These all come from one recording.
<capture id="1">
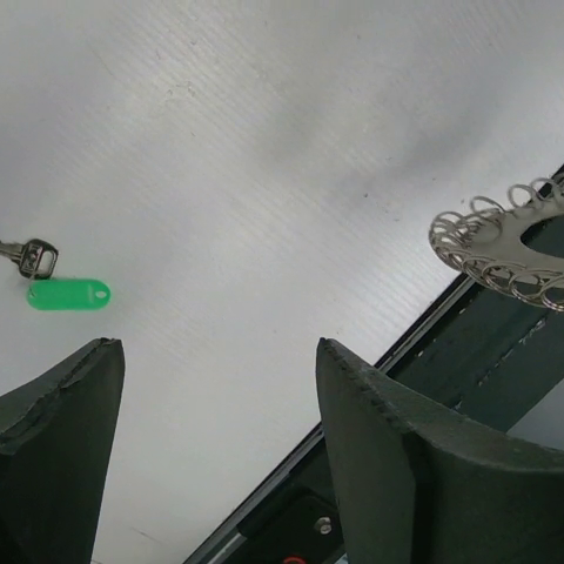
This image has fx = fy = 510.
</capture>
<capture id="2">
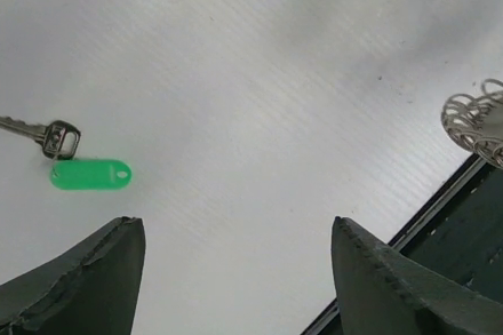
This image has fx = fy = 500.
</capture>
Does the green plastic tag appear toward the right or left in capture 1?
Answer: left
